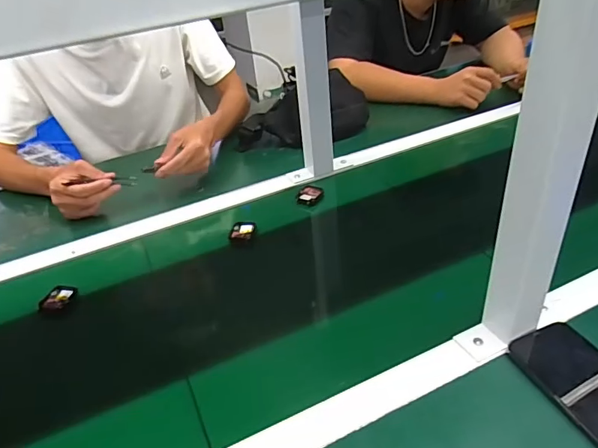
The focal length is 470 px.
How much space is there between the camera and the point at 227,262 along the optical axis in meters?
1.038

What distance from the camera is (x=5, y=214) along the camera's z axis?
0.810 m

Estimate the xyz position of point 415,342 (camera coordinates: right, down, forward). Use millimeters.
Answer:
(128, 130, 517)

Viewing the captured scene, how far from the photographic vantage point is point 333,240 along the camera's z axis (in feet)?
2.866

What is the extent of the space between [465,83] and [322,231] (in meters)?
0.423

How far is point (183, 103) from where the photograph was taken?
102.4 cm

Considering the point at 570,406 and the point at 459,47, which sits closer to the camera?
the point at 570,406

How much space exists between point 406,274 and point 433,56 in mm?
699

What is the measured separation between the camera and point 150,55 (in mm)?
928

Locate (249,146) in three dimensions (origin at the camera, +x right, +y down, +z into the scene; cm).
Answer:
(-9.8, -15.2, 91.8)

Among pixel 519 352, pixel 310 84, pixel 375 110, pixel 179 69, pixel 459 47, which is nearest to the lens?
pixel 519 352

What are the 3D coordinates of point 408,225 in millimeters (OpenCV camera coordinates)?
(178, 2, 762)

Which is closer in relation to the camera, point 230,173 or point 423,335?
point 423,335

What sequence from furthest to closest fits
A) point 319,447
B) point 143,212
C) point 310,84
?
point 143,212 → point 310,84 → point 319,447

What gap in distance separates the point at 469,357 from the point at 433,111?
0.689 metres

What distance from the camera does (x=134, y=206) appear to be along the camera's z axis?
82.5 centimetres

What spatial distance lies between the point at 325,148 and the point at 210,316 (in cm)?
49.0

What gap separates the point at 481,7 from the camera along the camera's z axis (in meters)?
1.135

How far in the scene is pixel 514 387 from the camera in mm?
451

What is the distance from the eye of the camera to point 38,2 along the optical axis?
208 millimetres

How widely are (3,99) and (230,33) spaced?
191.8 cm

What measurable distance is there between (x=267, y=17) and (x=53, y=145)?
118.3 cm

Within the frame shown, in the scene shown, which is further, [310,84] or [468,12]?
[468,12]
